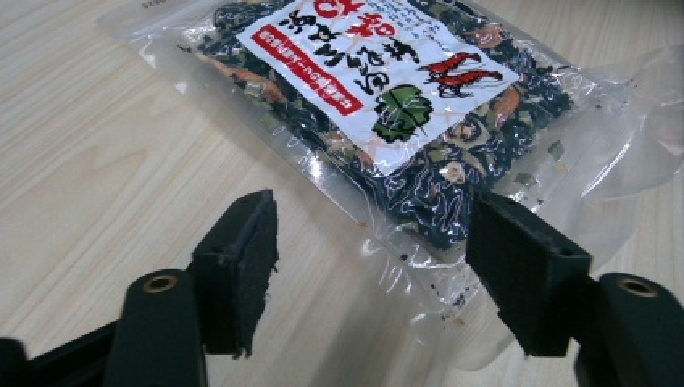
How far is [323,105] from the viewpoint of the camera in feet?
0.534

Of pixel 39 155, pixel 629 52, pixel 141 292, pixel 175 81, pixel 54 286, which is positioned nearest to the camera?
pixel 141 292

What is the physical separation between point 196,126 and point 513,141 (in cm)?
15.4

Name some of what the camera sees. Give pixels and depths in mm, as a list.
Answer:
- wooden table (104, 152): 164 mm

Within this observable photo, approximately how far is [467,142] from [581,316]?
0.102 metres

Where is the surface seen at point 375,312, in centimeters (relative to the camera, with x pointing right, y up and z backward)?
(1.3, -4.6, -13.5)

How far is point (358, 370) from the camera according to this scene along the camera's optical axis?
4.90 inches

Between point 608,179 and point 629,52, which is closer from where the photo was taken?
point 608,179

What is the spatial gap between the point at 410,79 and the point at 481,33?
0.209 feet

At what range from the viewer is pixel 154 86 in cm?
18.6

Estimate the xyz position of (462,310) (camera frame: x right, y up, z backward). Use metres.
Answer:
(0.047, -0.046, -0.137)

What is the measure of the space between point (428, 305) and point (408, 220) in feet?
0.112

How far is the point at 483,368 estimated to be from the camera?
127mm

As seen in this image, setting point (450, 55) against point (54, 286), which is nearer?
point (54, 286)

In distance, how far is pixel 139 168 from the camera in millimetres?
160

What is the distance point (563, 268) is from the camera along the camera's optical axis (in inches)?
2.68

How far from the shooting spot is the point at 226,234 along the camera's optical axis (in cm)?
7.3

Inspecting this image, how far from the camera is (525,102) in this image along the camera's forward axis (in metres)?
0.176
